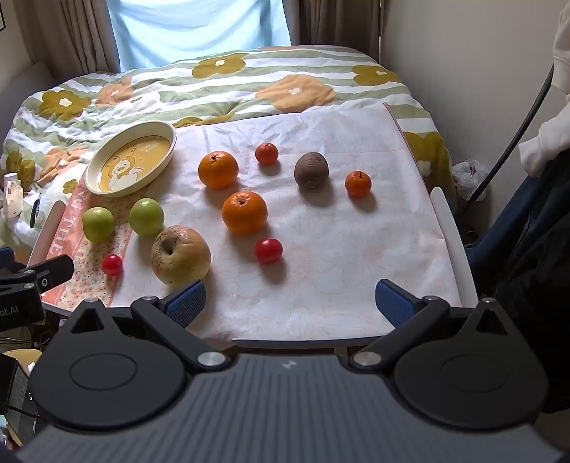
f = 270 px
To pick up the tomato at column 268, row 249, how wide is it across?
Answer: 3.3 centimeters
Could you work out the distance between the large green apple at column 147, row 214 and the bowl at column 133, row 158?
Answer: 20.4 centimeters
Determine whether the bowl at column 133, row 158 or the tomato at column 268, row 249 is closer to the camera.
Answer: the tomato
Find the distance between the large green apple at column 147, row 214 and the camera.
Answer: 32.3 centimeters
